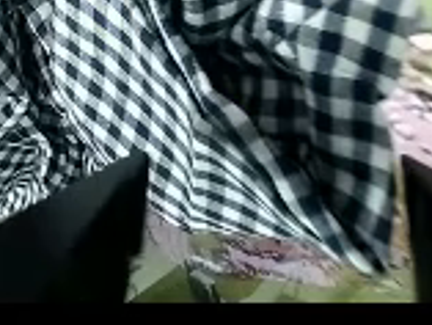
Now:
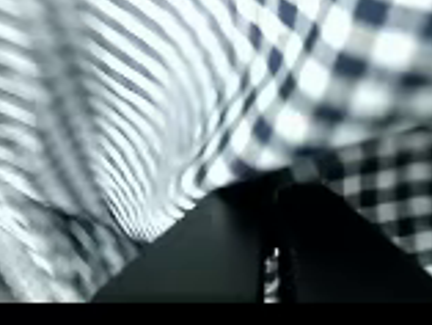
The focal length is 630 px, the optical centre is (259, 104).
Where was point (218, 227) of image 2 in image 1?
on the gripper
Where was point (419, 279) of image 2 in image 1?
on the gripper
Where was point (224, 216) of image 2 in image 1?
on the gripper
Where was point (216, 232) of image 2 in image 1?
on the gripper
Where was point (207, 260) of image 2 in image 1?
on the gripper
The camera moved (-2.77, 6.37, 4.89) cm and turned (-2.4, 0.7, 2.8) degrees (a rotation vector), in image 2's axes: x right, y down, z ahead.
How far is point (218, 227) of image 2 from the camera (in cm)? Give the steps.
Same point in image 1: it moves with the camera, so can't triangulate
Estimated depth ≈ 11.3 cm
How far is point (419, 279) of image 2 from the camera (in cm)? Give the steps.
Same point in image 1: it moves with the camera, so can't triangulate
Estimated depth ≈ 9.5 cm
